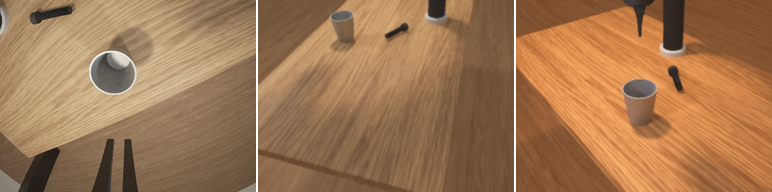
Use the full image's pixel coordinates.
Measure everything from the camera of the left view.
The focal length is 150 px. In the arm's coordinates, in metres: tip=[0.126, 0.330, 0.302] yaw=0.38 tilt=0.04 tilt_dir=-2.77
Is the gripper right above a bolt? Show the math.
Bolt: pixel (49, 14)
Spot straight below the gripper: (130, 59)
Gap right in the image ~ -0.178 m
Gap up in the image ~ 0.116 m
Image right, in the arm's axes = (cos(yaw), sin(yaw)) = (cos(0.38), sin(0.38)) = (0.929, 0.371)
Image up, in the arm's axes = (-sin(yaw), cos(yaw)) = (-0.371, 0.929)
Move = gap right * image right + gap up * image up = -0.178 * (0.929, 0.371) + 0.116 * (-0.371, 0.929) = (-0.208, 0.042) m
Target = tip + move = (0.126, 0.330) + (-0.208, 0.042) = (-0.082, 0.372) m
Distance to move = sqrt((-0.208)**2 + 0.042**2) = 0.212 m
Lined up (within 0.02 m)? 0.212 >= 0.02, so no
